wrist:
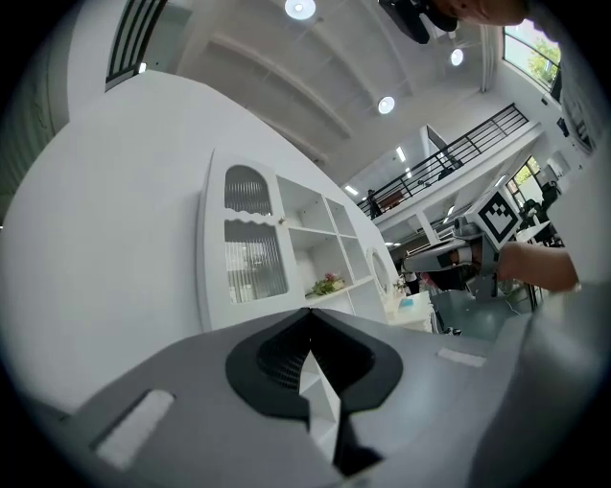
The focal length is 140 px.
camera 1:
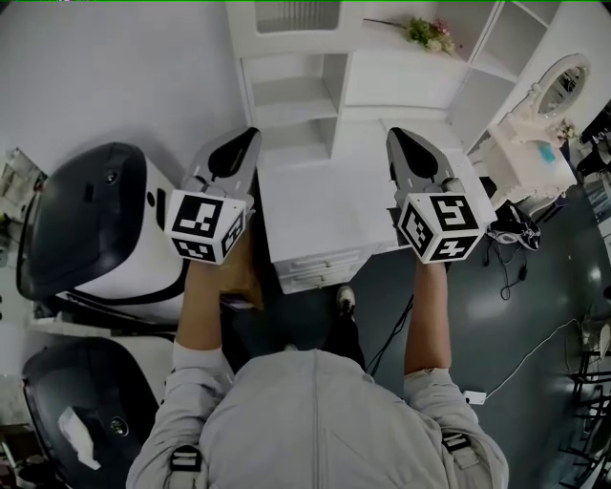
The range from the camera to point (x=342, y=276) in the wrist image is 78.6 cm.
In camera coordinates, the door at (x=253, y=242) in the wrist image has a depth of 43.6 cm.
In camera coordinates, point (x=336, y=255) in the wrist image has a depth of 81.7 cm.
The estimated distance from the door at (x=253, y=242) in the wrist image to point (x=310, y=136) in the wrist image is 506.2 cm.
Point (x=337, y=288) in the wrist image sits 65.9 cm from the camera.
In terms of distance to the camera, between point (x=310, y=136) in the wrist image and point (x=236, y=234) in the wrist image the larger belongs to point (x=310, y=136) in the wrist image.
